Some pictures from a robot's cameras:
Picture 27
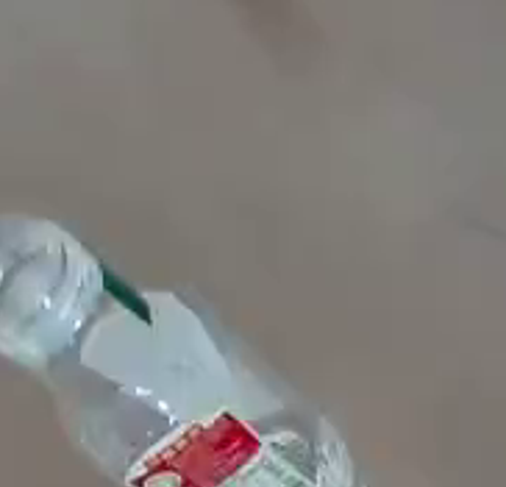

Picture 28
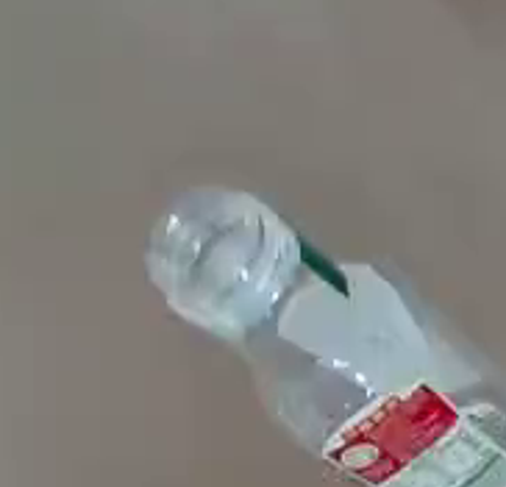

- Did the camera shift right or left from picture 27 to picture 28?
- left
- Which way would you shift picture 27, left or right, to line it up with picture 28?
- right
